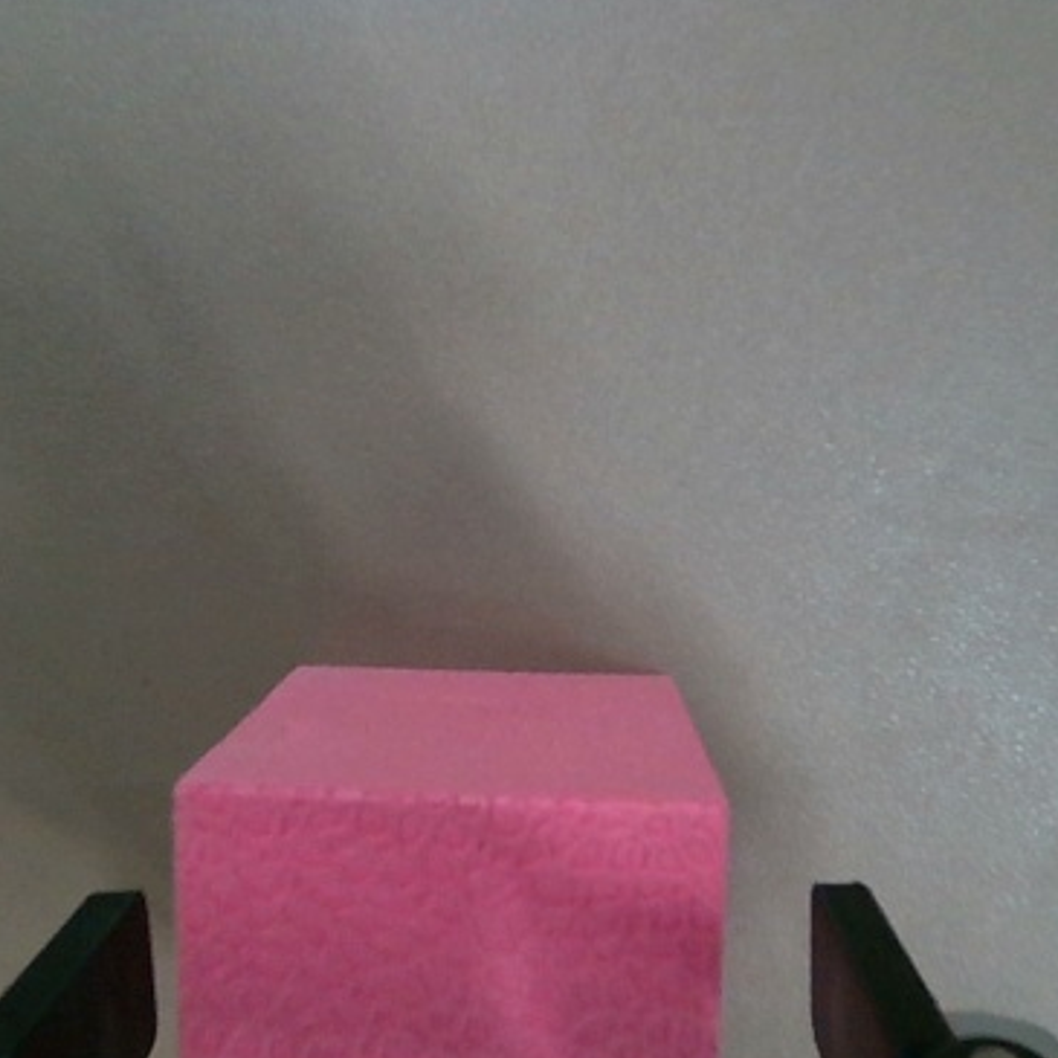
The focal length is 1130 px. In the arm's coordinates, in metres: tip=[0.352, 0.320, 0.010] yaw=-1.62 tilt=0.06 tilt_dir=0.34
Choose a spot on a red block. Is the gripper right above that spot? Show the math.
Red block: at (453, 923)
Going straight down, the gripper lands at: (483, 902)
Gap right in the picture ≈ 0.000 m
Gap up in the picture ≈ 0.018 m
Picture right, in the arm's axes = (cos(yaw), sin(yaw)) = (cos(-1.62), sin(-1.62)) = (-0.049, -0.999)
Picture up, in the arm's axes = (-sin(yaw), cos(yaw)) = (0.999, -0.049)
Move = gap right × picture right + gap up × picture up = 0.000 × (-0.049, -0.999) + 0.018 × (0.999, -0.049) = (0.018, -0.001) m
Goal = tip + move = (0.352, 0.320) + (0.018, -0.001) = (0.370, 0.319) m
Length of the move = √(0.018² + (-0.001)²) = 0.018 m
Lined up (within 0.02 m)? 0.018 < 0.02, so yes
